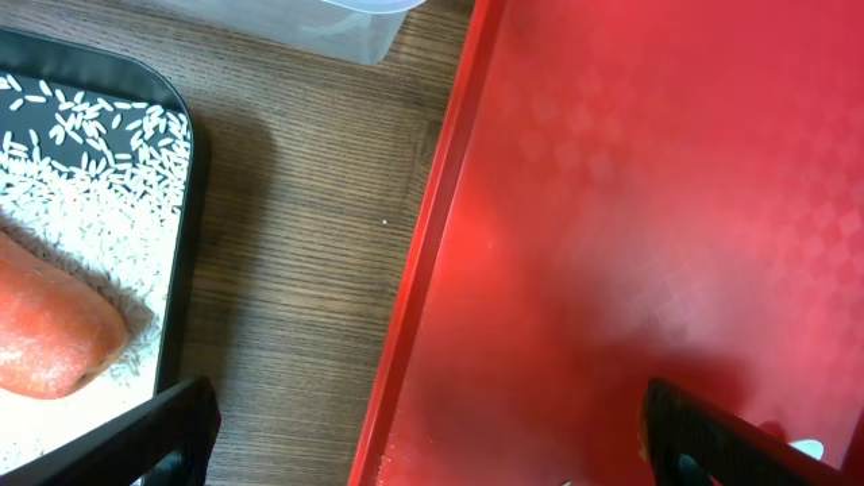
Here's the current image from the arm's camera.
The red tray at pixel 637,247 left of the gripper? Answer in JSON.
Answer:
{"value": false}
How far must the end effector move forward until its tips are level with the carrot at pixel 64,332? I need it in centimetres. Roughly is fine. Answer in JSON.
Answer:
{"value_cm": 5}
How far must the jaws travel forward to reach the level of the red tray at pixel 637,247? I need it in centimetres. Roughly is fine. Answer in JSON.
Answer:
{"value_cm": 12}
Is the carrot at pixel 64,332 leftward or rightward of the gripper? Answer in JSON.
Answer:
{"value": "left"}
